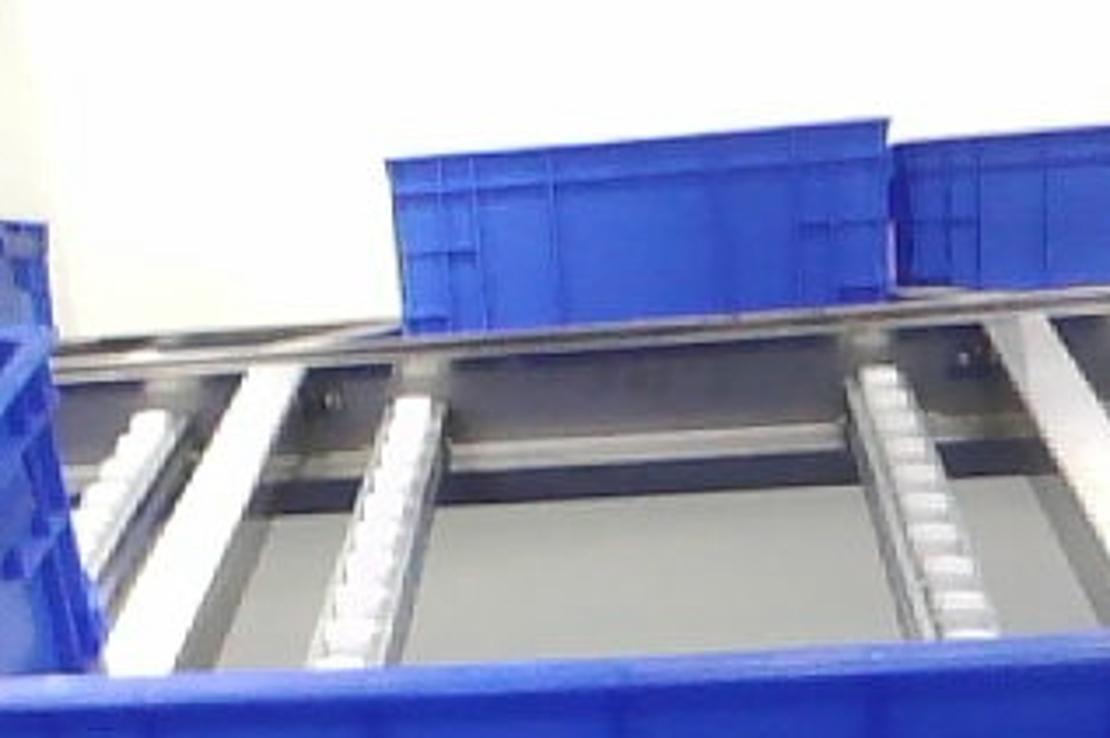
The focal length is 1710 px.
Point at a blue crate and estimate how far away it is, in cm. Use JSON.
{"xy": [726, 222], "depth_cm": 139.9}
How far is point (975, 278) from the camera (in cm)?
163.7
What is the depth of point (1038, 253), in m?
1.63
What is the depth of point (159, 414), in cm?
111.2
